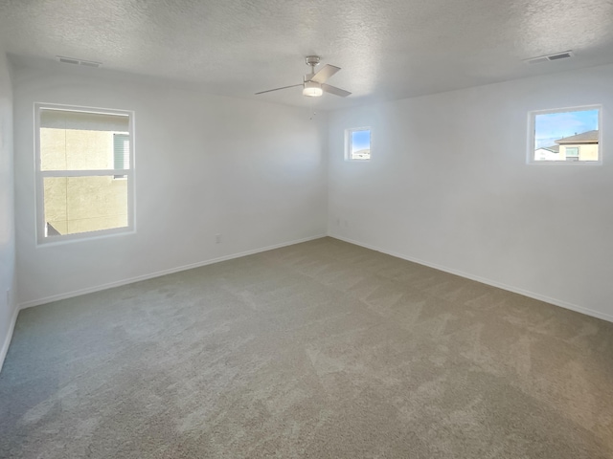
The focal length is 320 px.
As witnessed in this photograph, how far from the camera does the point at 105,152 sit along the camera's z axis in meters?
3.92

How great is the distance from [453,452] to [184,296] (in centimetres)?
298

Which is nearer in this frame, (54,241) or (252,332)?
(252,332)

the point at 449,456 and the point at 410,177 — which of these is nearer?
the point at 449,456

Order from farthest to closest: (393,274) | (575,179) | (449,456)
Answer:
(393,274) > (575,179) > (449,456)

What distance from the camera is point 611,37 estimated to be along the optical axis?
8.06 ft

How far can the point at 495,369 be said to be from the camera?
2.42 meters

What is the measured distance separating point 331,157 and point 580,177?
3.87 metres

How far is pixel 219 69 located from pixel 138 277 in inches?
109

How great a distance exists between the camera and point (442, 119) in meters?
4.48

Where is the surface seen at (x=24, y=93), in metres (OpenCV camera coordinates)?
(-2.82, -1.36, 3.23)

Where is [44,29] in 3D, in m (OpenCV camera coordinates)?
(-1.92, -1.47, 2.36)

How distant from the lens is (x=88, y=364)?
96.7 inches

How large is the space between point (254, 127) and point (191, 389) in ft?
13.2

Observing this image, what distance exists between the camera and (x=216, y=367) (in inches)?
95.5

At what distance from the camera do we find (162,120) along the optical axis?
4.18m

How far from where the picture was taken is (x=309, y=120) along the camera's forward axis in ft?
19.5

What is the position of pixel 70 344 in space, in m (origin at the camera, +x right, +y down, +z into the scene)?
(-1.99, 0.97, 2.72)

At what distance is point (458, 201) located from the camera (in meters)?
4.41

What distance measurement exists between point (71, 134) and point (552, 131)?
5355 millimetres

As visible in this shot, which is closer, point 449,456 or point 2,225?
point 449,456

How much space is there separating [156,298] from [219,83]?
2.67 metres

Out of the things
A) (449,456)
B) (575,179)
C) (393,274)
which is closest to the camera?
(449,456)
